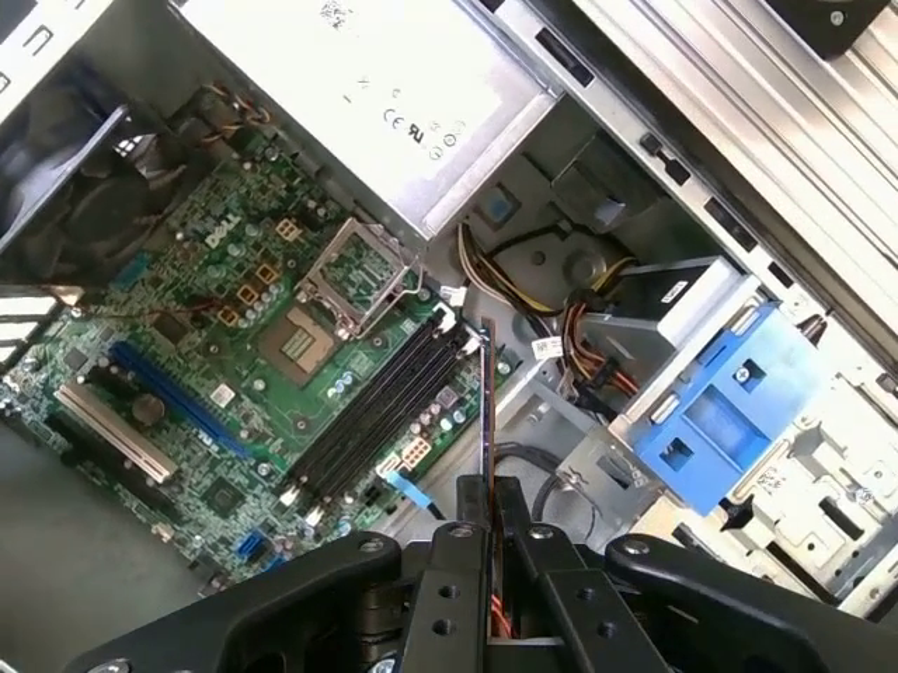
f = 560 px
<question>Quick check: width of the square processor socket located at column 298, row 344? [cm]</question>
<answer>approximately 4.1 centimetres</answer>
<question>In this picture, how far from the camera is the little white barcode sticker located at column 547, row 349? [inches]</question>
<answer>approximately 13.8 inches</answer>
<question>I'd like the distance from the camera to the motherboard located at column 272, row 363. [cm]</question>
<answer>approximately 36.3 centimetres</answer>
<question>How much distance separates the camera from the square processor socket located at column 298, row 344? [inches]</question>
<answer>approximately 14.3 inches</answer>
